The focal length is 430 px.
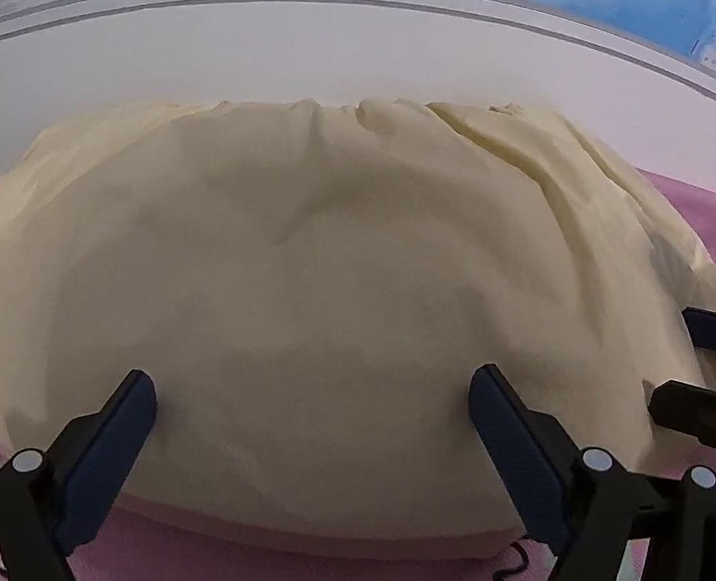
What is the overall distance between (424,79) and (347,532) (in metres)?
0.274

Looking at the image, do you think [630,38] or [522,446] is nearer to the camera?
[522,446]

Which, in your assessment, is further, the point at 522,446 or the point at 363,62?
the point at 363,62

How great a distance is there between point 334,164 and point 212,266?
6.3cm

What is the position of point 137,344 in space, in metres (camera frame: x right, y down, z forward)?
(-0.068, 0.018, 0.120)

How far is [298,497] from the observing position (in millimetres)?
105

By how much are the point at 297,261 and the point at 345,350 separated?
36 mm

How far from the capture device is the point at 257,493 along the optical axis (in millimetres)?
104

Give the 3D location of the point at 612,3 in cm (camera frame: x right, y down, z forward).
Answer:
(18.9, -19.5, 21.3)

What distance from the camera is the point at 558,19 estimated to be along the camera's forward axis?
0.229m

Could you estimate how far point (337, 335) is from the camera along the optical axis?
121 millimetres

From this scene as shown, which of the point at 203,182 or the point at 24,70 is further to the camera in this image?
the point at 24,70

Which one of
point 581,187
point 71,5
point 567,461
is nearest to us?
point 567,461

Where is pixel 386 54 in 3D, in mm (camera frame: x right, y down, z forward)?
(23, -160, 260)

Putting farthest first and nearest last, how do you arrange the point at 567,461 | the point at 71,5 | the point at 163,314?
the point at 71,5, the point at 163,314, the point at 567,461

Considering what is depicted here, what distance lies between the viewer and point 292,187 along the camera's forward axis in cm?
15.9

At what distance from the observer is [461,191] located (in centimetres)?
14.9

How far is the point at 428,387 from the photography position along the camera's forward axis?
0.115 metres

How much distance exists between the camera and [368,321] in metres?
0.123

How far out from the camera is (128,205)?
0.509ft

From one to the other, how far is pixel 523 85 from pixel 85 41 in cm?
33.9

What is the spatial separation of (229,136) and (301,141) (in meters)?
0.038

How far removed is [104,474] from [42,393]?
0.062m
